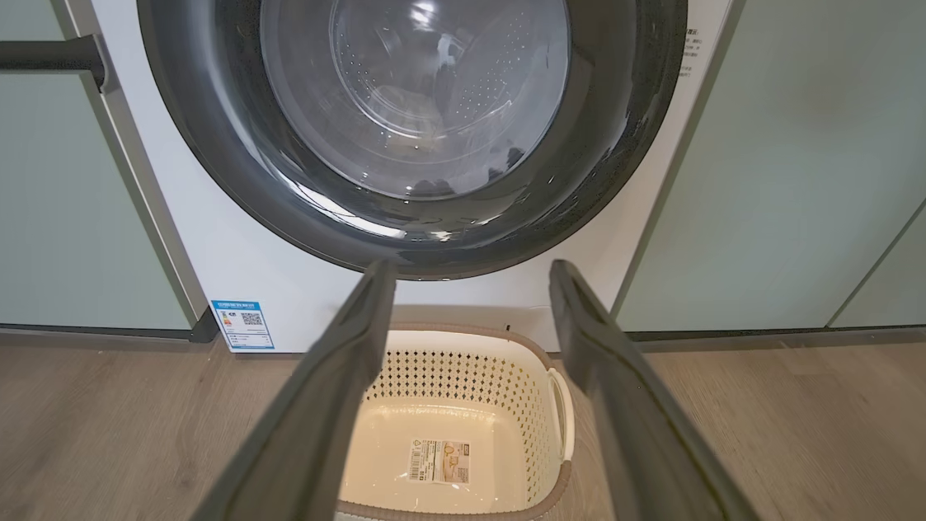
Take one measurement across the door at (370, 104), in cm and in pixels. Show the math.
Actual size ≈ 47.1 cm
Endpoints: (165, 104), (668, 104)
Size in the image = 668 - 165 = 503 px
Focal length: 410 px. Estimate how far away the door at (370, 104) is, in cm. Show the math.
Depth = focal length · actual size / size in the image = 410 · 47.1 / 503 = 38.4 cm
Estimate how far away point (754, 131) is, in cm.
46.1
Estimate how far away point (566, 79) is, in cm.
39.5
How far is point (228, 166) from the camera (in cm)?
42.3
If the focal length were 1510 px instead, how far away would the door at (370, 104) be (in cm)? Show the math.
Depth = focal length · actual size / size in the image = 1510 · 47.1 / 503 = 141.4 cm
